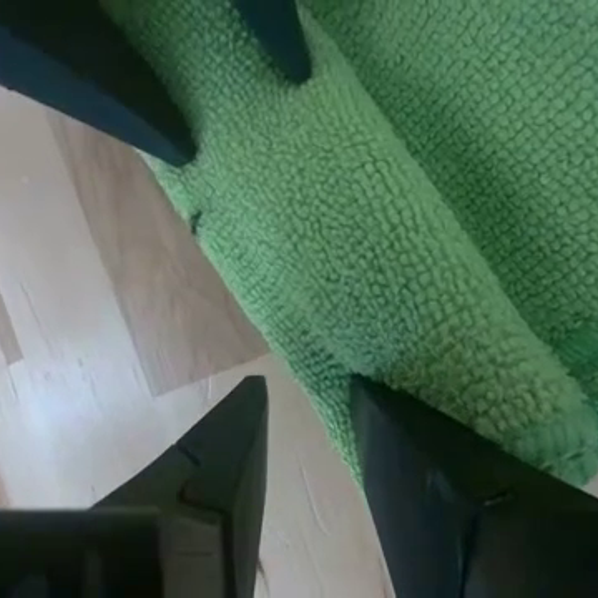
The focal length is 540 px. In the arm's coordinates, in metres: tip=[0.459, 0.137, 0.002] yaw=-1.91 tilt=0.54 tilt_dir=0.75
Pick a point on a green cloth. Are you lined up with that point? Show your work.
Green cloth: pixel (487, 210)
Spot straight below the gripper: (312, 392)
Error right in the image: about 0.031 m
Error up in the image: about 0.036 m
Image right, in the arm's axes = (cos(yaw), sin(yaw)) = (cos(-1.91), sin(-1.91)) = (-0.333, -0.943)
Image up, in the arm's axes = (-sin(yaw), cos(yaw)) = (0.943, -0.333)
Move = error right * image right + error up * image up = 0.031 * (-0.333, -0.943) + 0.036 * (0.943, -0.333) = (0.024, -0.041) m
Target = tip + move = (0.459, 0.137) + (0.024, -0.041) = (0.483, 0.096) m
Distance to move = sqrt(0.024^2 + (-0.041)^2) = 0.048 m
Lined up (within 0.02 m)? 0.048 >= 0.02, so no
